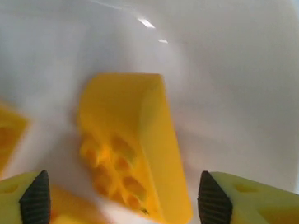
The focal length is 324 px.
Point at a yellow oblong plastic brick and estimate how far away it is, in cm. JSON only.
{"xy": [131, 146], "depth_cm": 11.0}
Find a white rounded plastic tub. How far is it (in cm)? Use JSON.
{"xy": [283, 32], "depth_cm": 10.6}
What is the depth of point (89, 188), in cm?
13.9
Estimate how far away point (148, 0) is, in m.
0.13
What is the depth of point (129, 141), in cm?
10.9
